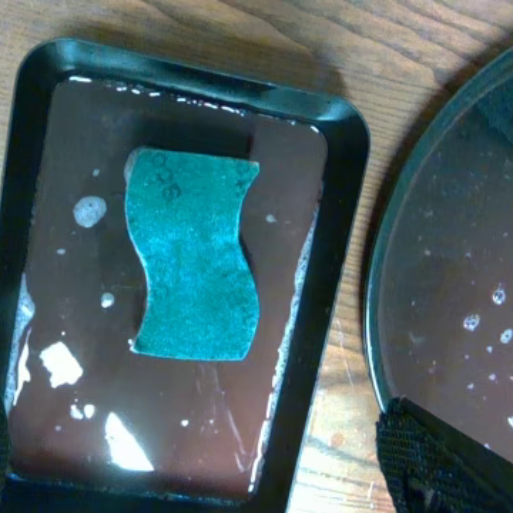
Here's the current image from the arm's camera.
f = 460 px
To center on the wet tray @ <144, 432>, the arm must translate left.
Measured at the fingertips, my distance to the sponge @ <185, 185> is 17 cm.
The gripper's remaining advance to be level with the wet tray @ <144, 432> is 15 cm.
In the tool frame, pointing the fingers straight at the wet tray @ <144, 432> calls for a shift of 3 cm left and 16 cm down.
